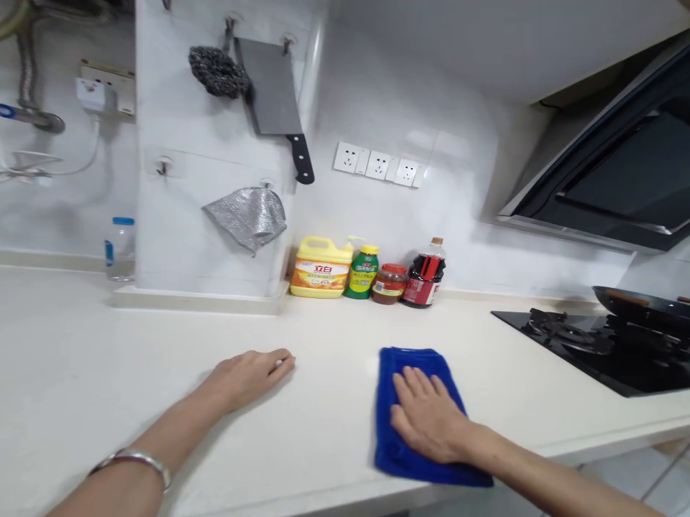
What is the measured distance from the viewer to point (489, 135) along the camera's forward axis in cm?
64.6

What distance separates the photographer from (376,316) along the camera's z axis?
0.667 meters

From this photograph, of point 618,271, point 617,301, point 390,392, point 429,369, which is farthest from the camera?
point 618,271

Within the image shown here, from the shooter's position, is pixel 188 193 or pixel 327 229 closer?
pixel 188 193

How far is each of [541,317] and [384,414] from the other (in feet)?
2.428

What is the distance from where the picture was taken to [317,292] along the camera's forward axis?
0.706 m

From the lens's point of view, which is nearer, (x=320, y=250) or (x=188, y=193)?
(x=188, y=193)

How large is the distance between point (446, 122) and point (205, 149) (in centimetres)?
60.6

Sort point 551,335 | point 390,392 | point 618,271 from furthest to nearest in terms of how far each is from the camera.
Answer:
point 618,271 → point 551,335 → point 390,392

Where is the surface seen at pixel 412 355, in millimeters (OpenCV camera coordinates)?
(130, 246, 435)

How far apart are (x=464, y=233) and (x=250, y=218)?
0.643 meters

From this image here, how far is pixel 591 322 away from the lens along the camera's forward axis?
1026 mm

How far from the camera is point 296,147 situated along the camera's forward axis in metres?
0.455

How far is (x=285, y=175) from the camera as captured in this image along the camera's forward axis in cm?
49.5

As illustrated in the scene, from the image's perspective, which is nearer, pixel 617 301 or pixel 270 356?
pixel 270 356

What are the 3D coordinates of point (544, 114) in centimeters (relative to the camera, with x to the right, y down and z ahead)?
(61.5, -59.3, 61.5)

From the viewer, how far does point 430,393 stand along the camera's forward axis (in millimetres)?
333

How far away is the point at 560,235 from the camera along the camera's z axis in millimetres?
784

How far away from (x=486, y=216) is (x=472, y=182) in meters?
0.158

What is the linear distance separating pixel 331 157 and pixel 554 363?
0.875 m

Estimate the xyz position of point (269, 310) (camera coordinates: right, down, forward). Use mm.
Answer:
(-166, 158, 590)

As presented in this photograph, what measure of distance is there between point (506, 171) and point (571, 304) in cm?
96.0

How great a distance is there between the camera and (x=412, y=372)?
0.386 meters
